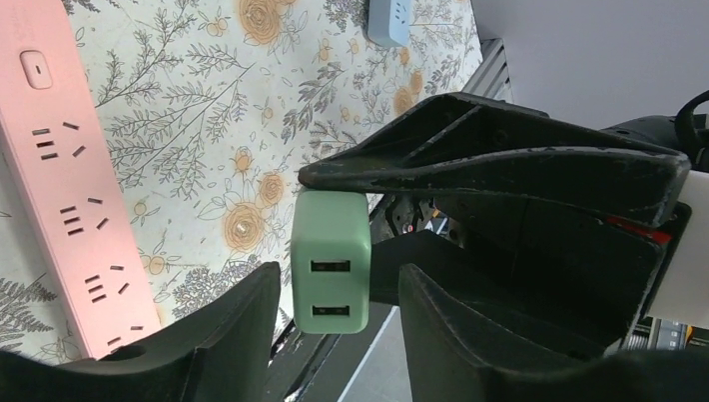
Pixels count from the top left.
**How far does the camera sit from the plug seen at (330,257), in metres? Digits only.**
0.135

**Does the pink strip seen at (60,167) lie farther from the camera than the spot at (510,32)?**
No.

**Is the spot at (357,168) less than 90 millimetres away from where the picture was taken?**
No.

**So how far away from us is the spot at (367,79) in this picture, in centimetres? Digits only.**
46.3

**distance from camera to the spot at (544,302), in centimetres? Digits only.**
17.4

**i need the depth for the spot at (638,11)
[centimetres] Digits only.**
60.3

